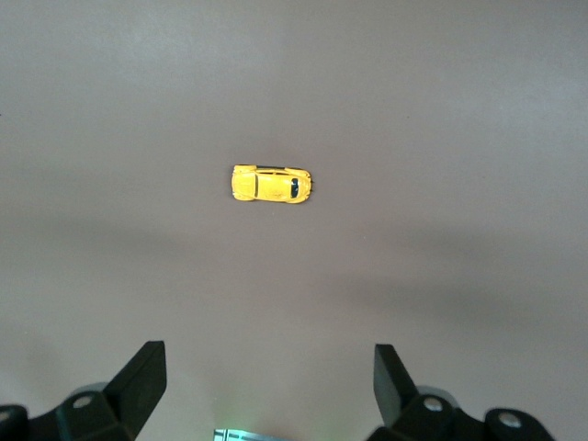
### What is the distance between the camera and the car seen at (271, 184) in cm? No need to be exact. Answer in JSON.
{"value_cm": 46}

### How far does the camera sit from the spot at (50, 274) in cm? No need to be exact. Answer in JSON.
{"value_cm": 56}

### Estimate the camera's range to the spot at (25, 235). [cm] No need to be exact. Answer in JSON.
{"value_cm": 54}

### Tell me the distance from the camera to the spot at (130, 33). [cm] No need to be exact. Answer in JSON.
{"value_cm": 46}

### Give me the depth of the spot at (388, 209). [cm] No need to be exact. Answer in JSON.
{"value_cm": 49}

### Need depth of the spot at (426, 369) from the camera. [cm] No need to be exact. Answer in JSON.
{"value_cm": 54}

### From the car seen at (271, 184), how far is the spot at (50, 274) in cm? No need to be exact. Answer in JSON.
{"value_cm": 39}

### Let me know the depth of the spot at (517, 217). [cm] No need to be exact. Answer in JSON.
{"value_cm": 48}

